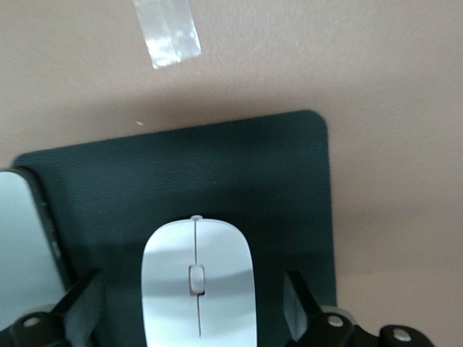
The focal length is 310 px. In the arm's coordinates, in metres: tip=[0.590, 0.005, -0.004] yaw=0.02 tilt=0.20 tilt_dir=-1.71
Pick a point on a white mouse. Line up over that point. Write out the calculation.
White mouse: pixel (198, 291)
Where the gripper would land: (195, 277)
Offset right in the image ≈ 0.003 m
Offset up in the image ≈ 0.001 m
Image right, in the arm's axes = (cos(yaw), sin(yaw)) = (cos(0.02), sin(0.02)) = (1.000, 0.020)
Image up, in the arm's axes = (-sin(yaw), cos(yaw)) = (-0.020, 1.000)
Move = offset right * image right + offset up * image up = 0.003 * (1.000, 0.020) + 0.001 * (-0.020, 1.000) = (0.003, 0.001) m
Goal = tip + move = (0.590, 0.005) + (0.003, 0.001) = (0.593, 0.006) m
Distance to move = sqrt(0.003^2 + 0.001^2) = 0.003 m
Lined up before moving (within 0.02 m)? 0.003 < 0.02, so yes
